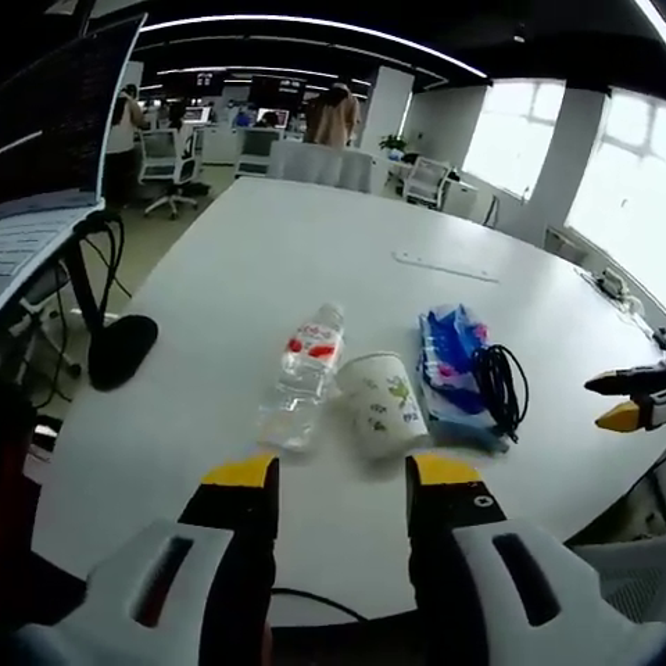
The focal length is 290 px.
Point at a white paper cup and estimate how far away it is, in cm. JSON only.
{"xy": [376, 385], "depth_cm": 23.6}
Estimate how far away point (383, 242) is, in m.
0.66
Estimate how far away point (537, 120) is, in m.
2.28
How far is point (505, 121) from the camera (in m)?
2.81
